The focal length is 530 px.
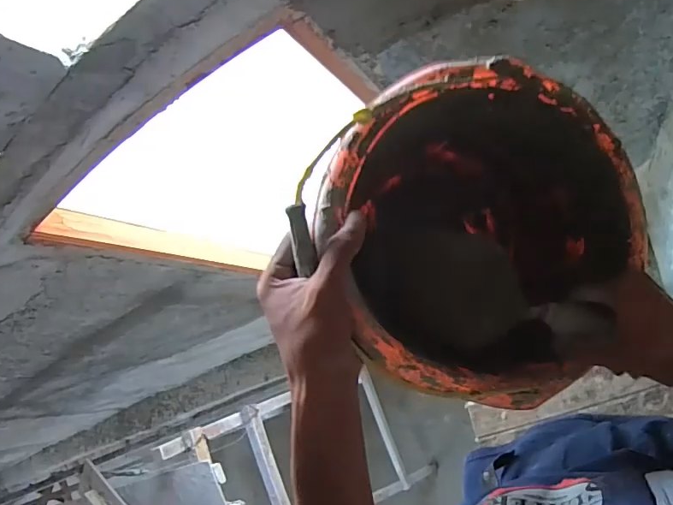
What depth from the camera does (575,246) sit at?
49.8 centimetres

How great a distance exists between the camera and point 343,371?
1.176ft

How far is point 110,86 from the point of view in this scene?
2.425 feet

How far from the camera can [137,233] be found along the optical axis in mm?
1289

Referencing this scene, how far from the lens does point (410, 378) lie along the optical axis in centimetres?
38.3

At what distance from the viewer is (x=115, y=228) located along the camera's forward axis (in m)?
1.207

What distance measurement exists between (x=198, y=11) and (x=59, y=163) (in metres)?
0.375

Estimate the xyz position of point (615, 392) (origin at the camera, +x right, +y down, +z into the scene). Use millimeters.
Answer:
(417, 208, 696)

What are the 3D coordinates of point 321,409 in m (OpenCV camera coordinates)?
(-0.013, 0.105, 0.350)

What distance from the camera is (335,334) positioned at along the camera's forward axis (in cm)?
35.4

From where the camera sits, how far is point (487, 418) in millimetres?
768

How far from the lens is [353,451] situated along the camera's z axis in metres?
0.364

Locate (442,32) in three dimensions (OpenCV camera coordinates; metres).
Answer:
(0.158, -0.381, 0.841)
